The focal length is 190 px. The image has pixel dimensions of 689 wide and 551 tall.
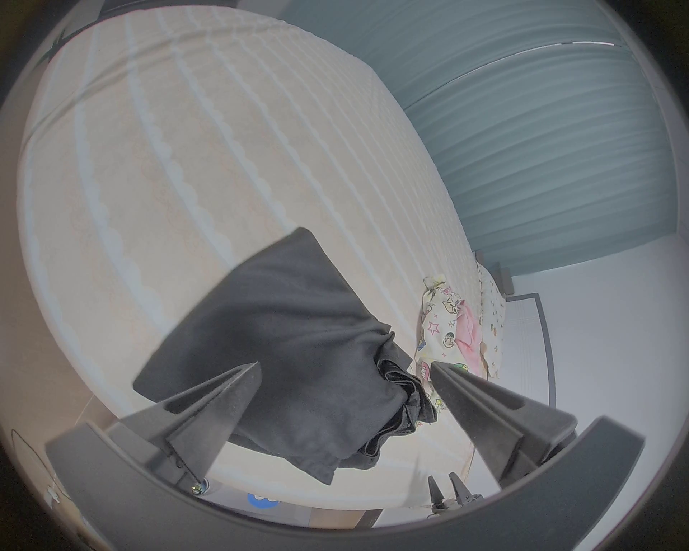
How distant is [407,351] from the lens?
32.7 centimetres

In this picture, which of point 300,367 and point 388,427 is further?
point 388,427

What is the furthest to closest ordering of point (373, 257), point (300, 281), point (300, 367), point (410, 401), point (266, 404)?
point (373, 257)
point (410, 401)
point (300, 281)
point (300, 367)
point (266, 404)

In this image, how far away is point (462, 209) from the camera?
1.325m

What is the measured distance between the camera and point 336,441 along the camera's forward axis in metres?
0.159

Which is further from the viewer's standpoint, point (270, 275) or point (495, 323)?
point (495, 323)

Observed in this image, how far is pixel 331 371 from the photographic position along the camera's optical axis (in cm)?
17.7

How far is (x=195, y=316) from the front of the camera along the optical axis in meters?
0.114

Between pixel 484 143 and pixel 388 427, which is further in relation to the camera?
pixel 484 143

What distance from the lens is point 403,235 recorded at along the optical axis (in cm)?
39.9

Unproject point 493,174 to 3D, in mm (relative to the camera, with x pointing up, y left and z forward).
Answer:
(743, -1112, 1032)

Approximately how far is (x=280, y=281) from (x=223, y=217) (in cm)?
8.2

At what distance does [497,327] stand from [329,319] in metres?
1.213

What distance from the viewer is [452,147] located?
107.3cm

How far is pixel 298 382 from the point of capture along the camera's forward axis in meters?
0.152

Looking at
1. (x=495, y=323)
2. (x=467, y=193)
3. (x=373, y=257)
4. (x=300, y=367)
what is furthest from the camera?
(x=467, y=193)

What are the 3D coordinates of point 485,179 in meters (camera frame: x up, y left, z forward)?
(0.722, -1.068, 1.085)

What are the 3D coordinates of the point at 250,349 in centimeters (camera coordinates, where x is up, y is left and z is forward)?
(-5.9, 7.4, 13.4)

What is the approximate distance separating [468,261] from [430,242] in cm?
63.3

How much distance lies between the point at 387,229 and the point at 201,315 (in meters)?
0.326

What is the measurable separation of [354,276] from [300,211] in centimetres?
11.3

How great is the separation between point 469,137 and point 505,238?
2.873 feet

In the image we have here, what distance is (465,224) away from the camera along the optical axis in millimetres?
1391
